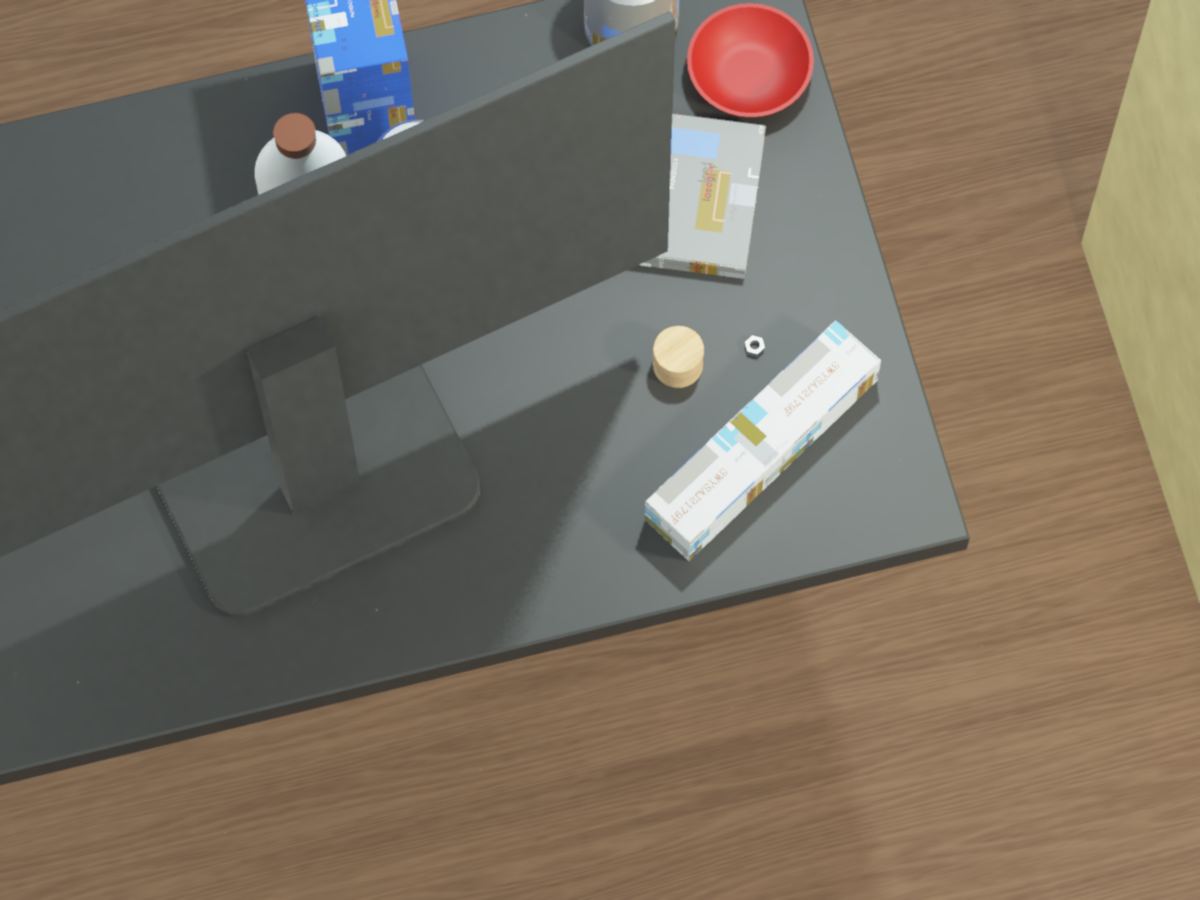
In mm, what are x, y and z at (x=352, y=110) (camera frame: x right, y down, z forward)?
(-186, -255, 2790)

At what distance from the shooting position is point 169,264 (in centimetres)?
236.1

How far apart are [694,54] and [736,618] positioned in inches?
33.36

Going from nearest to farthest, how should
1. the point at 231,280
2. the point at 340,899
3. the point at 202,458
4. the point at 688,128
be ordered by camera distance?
1. the point at 231,280
2. the point at 202,458
3. the point at 688,128
4. the point at 340,899

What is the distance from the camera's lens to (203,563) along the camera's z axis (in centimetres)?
276.2

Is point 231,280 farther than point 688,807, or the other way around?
point 688,807

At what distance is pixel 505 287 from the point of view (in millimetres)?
2652

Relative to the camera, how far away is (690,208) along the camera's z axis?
2.852 meters

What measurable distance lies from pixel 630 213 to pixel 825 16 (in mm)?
1238

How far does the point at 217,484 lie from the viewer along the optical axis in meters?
2.784

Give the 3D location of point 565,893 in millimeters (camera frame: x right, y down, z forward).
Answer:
(-32, 417, 3501)

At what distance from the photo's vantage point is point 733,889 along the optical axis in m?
3.502

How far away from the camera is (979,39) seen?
12.527 ft

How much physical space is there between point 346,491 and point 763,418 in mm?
316

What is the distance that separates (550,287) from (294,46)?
119.8 centimetres

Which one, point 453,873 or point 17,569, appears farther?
point 453,873

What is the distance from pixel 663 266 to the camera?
2.853 metres
